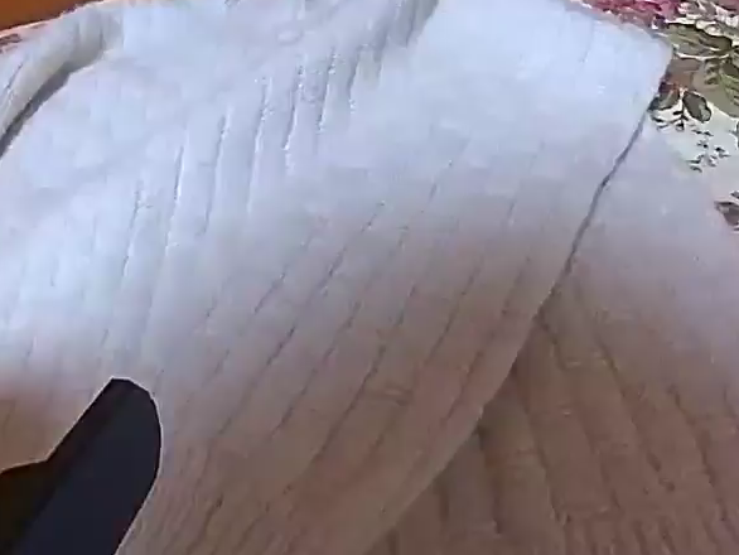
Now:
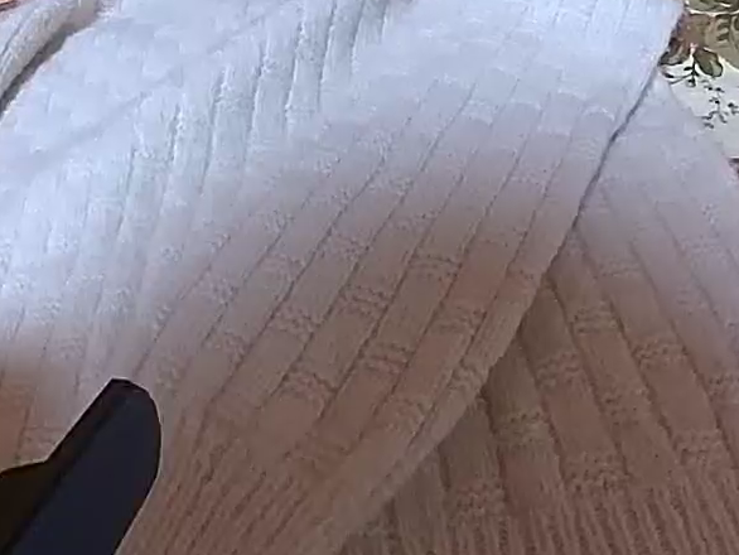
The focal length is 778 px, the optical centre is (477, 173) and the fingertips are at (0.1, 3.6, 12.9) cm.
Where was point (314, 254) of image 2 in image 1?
[315, 294]
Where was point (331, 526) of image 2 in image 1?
out of view
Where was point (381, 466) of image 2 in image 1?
[381, 498]
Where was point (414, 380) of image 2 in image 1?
[412, 416]
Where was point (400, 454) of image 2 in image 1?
[399, 487]
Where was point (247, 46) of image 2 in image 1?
[249, 88]
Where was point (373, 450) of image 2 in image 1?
[373, 484]
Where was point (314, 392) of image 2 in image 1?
[315, 429]
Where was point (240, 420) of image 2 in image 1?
[244, 455]
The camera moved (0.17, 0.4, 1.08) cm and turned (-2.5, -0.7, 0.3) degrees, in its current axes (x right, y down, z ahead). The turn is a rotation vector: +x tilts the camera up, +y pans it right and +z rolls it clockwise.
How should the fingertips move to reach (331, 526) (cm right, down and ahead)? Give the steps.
Match in image 1: out of view, so can't triangulate
Depth by eye ≈ 17.8 cm
Right of the camera ≈ -3.7 cm
Down from the camera ≈ 8.8 cm
Offset = (right, down, depth) − fingertips = (-3.7, 8.8, 17.8) − (0.1, 3.6, 12.9) = (-3.8, 5.2, 4.9) cm
Is that point where the fingertips would close? no
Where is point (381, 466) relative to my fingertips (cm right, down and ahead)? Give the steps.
Match in image 1: (381, 498)
Lens distortion: too large to triangulate
Depth by eye ≈ 19.4 cm
Right of the camera ≈ -2.5 cm
Down from the camera ≈ 7.7 cm
Offset = (right, down, depth) − fingertips = (-2.5, 7.7, 19.4) − (0.1, 3.6, 12.9) = (-2.6, 4.1, 6.5) cm
Is that point where the fingertips would close? no
